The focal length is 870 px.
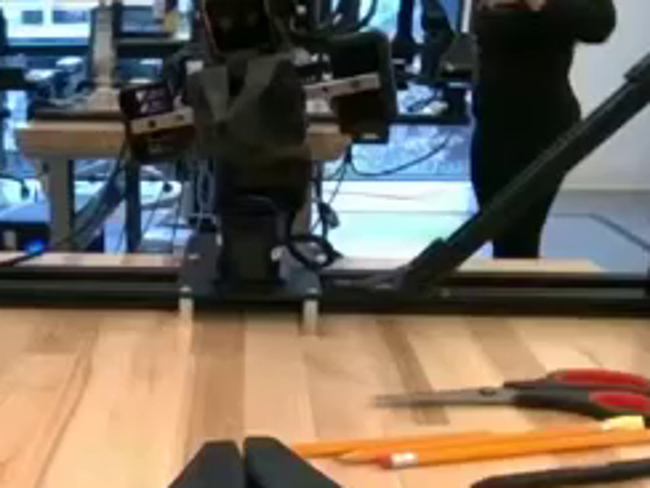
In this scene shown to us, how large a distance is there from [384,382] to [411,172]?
3376 millimetres

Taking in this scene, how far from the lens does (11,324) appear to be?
701 millimetres

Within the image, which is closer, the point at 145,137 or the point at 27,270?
the point at 145,137

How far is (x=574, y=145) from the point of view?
0.75 meters

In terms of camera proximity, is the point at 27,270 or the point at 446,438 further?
the point at 27,270

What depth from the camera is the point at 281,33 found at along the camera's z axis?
606 mm

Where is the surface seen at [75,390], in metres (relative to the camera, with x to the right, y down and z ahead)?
(-0.174, 0.102, 0.581)

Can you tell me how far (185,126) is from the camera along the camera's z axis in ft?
2.01

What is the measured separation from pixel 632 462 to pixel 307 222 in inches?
16.38

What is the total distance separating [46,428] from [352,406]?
0.20 m

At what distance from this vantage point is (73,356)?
64.2 cm

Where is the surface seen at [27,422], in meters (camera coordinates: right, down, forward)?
(-0.190, 0.114, 0.525)

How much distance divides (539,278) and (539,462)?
0.33 m

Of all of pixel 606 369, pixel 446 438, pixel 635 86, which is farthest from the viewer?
pixel 635 86

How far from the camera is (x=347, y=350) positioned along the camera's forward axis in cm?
68.2

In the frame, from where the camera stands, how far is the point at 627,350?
0.71 meters

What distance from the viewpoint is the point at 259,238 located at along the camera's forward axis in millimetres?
757

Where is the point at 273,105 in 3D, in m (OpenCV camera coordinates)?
(-0.037, -0.090, 0.580)

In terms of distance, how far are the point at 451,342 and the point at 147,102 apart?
305 mm

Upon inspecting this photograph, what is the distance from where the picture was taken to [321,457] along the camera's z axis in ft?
1.67

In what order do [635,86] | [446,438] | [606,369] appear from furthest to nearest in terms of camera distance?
[635,86], [606,369], [446,438]

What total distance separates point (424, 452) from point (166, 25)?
2.13 m

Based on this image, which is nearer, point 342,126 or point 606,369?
point 342,126
